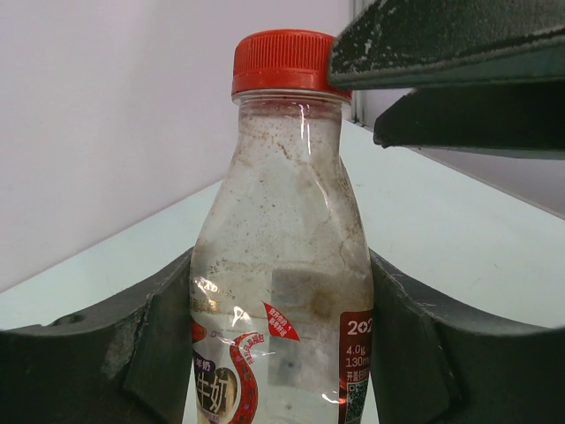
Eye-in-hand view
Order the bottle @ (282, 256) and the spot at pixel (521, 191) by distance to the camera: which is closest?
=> The bottle @ (282, 256).
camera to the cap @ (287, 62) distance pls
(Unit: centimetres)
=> Approximately 10.9 centimetres.
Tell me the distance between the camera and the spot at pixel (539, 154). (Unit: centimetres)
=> Approximately 14.2 centimetres.
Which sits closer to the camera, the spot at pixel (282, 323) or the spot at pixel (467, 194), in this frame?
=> The spot at pixel (282, 323).
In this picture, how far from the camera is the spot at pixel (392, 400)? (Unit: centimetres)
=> Approximately 9.8 centimetres.
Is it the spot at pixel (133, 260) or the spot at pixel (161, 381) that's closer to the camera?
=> The spot at pixel (161, 381).
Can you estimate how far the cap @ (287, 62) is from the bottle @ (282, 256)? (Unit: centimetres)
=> Approximately 6.2 centimetres.
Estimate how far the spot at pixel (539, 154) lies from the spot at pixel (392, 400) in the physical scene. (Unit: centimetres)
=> Approximately 11.7 centimetres.
